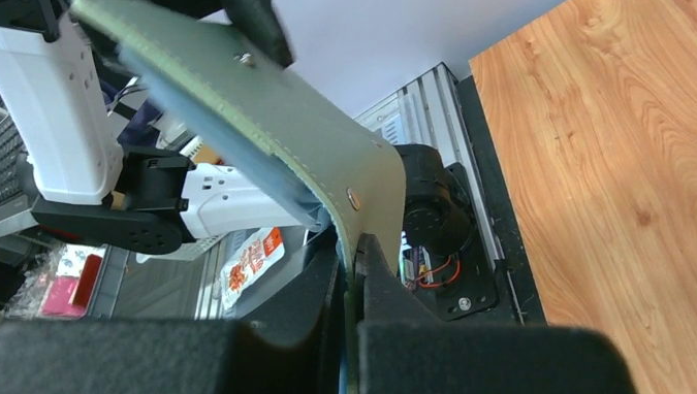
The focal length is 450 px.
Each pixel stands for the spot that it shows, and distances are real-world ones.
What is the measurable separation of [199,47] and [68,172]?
0.31 m

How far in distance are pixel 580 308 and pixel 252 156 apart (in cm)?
38.3

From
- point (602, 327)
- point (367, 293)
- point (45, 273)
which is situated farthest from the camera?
point (45, 273)

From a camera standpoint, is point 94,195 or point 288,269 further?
point 288,269

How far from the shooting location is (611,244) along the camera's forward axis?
0.41m

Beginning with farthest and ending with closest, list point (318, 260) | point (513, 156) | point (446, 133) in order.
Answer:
point (446, 133) → point (513, 156) → point (318, 260)

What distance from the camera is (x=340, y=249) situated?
0.399ft

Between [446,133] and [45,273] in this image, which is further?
[45,273]

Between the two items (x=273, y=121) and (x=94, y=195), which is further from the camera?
(x=94, y=195)

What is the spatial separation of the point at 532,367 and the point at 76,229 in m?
0.46

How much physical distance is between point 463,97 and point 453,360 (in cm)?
66.3

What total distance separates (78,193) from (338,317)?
385mm

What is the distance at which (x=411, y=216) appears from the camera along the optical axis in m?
0.42

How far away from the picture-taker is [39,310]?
299.7cm

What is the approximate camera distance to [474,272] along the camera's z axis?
48.4 centimetres

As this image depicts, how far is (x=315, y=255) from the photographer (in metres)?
0.12

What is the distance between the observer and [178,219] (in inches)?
16.76

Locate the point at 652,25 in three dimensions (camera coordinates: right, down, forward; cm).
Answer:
(34.6, -19.6, 47.8)

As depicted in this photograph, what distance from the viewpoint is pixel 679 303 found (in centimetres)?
35.0

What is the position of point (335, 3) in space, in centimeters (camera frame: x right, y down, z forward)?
(-1.8, -27.3, 61.9)

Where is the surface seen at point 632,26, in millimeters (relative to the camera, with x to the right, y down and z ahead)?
(334, -201, 495)

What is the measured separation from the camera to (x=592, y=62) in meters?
0.51

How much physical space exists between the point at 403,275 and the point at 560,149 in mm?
237
